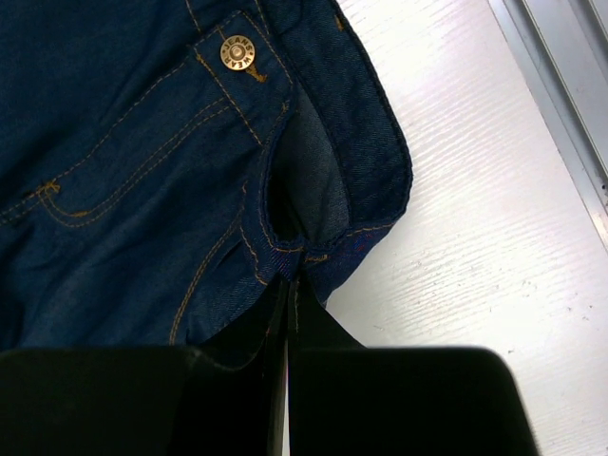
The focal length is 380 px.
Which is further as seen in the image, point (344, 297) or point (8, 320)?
point (8, 320)

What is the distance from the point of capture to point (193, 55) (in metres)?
0.237

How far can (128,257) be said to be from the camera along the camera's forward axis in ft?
0.874

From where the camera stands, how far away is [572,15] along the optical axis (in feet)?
0.680

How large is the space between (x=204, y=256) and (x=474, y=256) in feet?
0.577

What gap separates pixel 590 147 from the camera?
21.7 centimetres

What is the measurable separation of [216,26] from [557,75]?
203mm

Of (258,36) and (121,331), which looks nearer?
(258,36)

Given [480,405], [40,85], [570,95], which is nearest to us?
[480,405]

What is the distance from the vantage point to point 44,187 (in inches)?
10.67

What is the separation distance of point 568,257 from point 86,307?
1.070 feet

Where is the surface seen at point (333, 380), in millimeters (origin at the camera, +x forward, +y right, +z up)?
(32, 2, -13)

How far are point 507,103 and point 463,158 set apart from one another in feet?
0.127

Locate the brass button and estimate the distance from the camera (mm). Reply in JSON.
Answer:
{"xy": [238, 52], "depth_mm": 230}

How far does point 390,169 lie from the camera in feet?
0.723

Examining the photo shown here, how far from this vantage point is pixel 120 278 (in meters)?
0.270

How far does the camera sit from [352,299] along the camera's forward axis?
248 millimetres

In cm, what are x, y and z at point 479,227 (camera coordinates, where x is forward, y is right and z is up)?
(22.9, 10.6, 0.2)

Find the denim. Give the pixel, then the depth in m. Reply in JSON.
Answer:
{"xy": [143, 142], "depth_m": 0.252}

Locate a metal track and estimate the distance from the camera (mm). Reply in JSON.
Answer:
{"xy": [560, 77], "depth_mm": 212}
